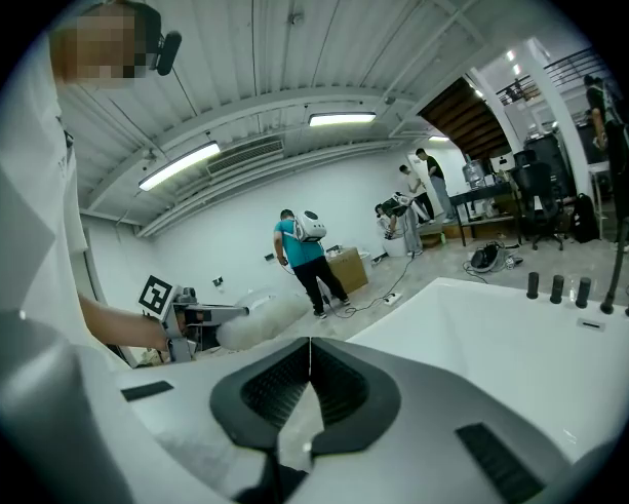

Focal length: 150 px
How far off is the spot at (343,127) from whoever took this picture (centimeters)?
Maybe 248.2 cm.
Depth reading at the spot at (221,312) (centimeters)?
Somewhere near 23.2 cm.
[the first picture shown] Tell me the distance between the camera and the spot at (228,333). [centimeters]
22.3 cm or so.
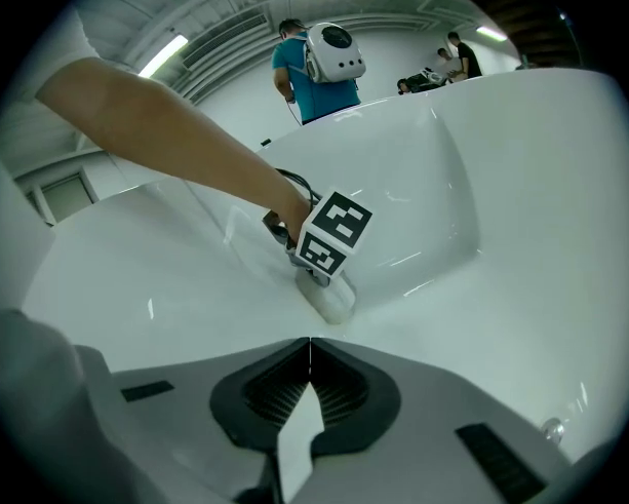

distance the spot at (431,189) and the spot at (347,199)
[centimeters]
About 35.0 cm apart.
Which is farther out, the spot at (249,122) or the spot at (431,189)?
The spot at (249,122) lies farther out.
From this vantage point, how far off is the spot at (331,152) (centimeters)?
36.4 cm, roughly.
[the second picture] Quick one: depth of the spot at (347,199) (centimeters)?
I'd say 17.0 cm.
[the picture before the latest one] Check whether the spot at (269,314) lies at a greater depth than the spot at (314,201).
no
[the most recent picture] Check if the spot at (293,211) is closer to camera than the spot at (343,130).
yes
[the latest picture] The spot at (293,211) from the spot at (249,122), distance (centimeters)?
281.6 cm
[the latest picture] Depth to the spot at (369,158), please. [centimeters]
Roughly 35.8 cm.
